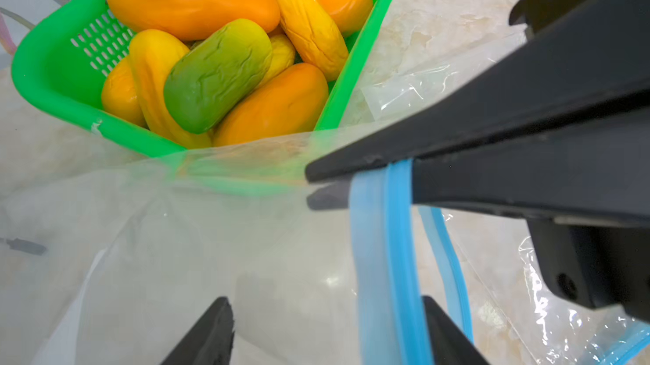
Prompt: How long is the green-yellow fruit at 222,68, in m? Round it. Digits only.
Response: 0.11

